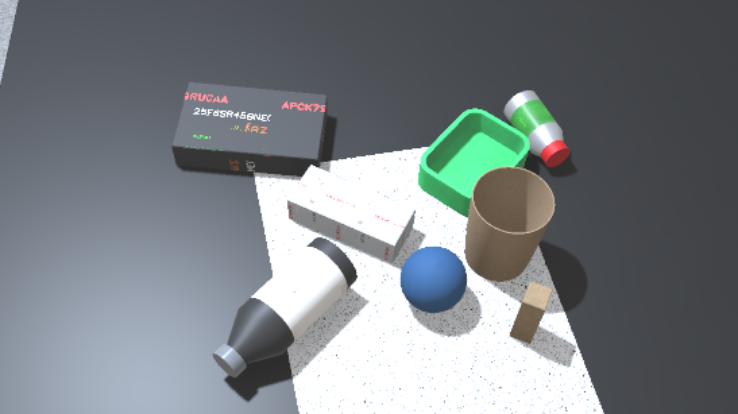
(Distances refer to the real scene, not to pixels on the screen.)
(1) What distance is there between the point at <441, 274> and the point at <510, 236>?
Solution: 2.9 in
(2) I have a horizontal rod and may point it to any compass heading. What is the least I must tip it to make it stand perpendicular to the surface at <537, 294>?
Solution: 90°
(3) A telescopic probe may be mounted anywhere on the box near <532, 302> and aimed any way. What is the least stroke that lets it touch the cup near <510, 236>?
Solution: 1.4 in
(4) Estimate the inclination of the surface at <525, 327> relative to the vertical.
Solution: 0°
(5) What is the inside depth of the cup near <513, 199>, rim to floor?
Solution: 3.5 in
